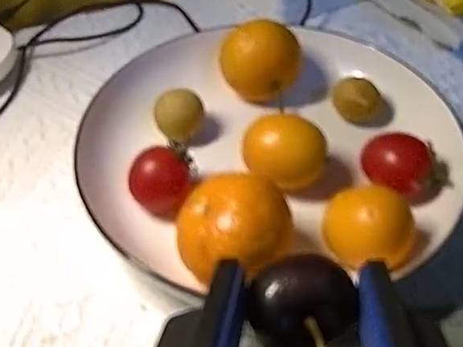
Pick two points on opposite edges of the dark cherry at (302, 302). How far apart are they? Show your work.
Physical size ≈ 2.7 cm
Edge pixels: (253, 330), (349, 277)
Size in pixels = sqrt((349 - 253)^2 + (330 - 277)^2) = 110 px
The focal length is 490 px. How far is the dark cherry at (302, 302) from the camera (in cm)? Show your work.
Distance = focal length * physical size / size in pixels = 490 * 2.7 / 110 = 12.0 cm
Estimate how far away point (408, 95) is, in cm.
25.8
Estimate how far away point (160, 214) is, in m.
0.20
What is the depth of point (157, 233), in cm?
19.6
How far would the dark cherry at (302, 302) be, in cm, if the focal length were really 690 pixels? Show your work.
Distance = focal length * physical size / size in pixels = 690 * 2.7 / 110 = 16.9 cm
